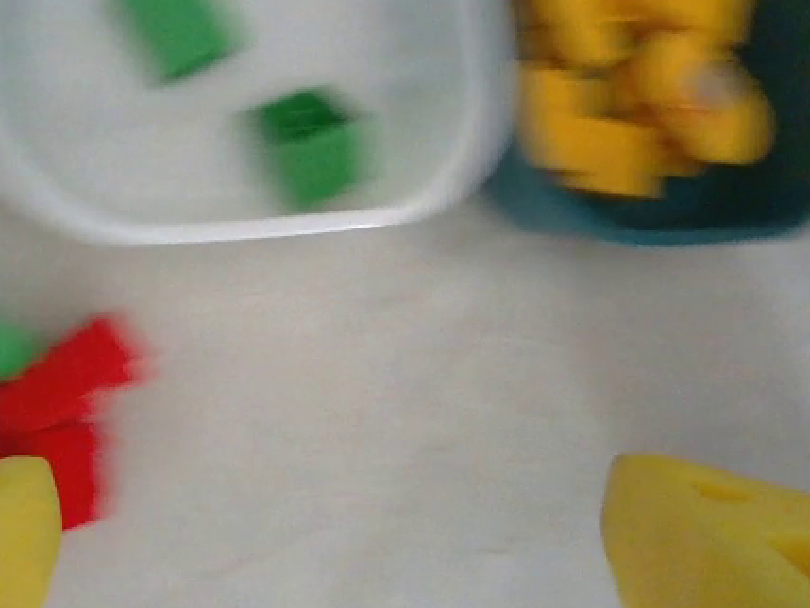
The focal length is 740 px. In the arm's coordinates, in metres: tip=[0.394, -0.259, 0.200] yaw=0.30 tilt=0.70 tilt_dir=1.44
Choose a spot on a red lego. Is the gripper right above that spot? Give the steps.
Red lego: at (97, 359)
Spot straight below the gripper: (155, 400)
Error right in the image ≈ -0.022 m
Error up in the image ≈ 0.015 m
Image right, in the arm's axes = (cos(yaw), sin(yaw)) = (cos(0.30), sin(0.30)) = (0.955, 0.296)
Image up, in the arm's axes = (-sin(yaw), cos(yaw)) = (-0.296, 0.955)
Move = error right × image right + error up × image up = -0.022 × (0.955, 0.296) + 0.015 × (-0.296, 0.955) = (-0.025, 0.008) m
New position = tip + move = (0.394, -0.259) + (-0.025, 0.008) = (0.369, -0.251) m
Distance to move = √((-0.025)² + 0.008²) = 0.026 m
Lined up (within 0.02 m)? 0.026 ≥ 0.02, so no
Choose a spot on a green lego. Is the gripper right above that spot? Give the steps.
Green lego: at (310, 136)
Spot straight below the gripper: (155, 400)
Error right in the image ≈ 0.047 m
Error up in the image ≈ 0.090 m
Image right, in the arm's axes = (cos(yaw), sin(yaw)) = (cos(0.30), sin(0.30)) = (0.955, 0.296)
Image up, in the arm's axes = (-sin(yaw), cos(yaw)) = (-0.296, 0.955)
Move = error right × image right + error up × image up = 0.047 × (0.955, 0.296) + 0.090 × (-0.296, 0.955) = (0.018, 0.100) m
New position = tip + move = (0.394, -0.259) + (0.018, 0.100) = (0.412, -0.159) m
Distance to move = √(0.018² + 0.100²) = 0.102 m
Lined up (within 0.02 m)? 0.102 ≥ 0.02, so no
